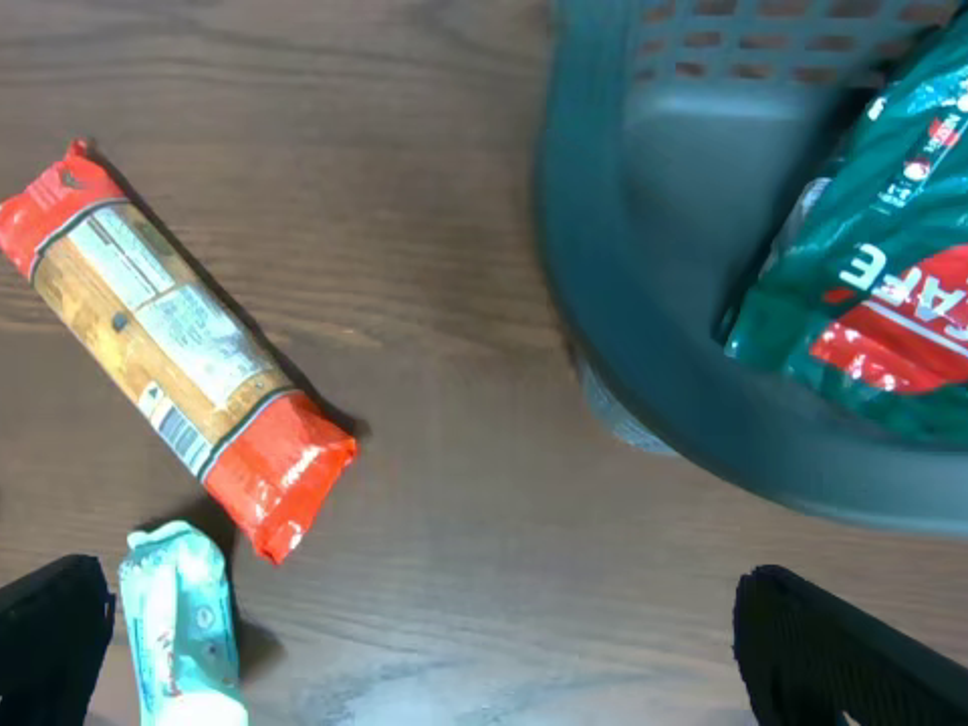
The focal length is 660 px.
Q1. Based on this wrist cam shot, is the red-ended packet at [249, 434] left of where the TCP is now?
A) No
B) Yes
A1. B)

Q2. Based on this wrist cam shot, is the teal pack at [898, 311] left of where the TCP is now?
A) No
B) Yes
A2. A)

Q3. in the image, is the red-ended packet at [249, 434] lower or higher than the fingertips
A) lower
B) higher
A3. B)

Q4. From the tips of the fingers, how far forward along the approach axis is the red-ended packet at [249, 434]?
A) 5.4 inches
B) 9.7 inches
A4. B)

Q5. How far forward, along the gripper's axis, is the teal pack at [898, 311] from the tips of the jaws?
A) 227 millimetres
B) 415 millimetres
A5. A)

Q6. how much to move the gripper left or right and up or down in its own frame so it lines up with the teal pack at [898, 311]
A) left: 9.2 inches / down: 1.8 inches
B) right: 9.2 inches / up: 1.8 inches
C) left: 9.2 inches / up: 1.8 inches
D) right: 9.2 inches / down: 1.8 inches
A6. D)

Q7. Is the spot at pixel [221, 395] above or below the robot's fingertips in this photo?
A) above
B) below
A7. A)

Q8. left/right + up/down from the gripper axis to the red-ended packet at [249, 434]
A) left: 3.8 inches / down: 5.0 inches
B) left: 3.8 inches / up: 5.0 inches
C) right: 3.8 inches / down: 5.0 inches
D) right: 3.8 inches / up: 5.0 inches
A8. A)

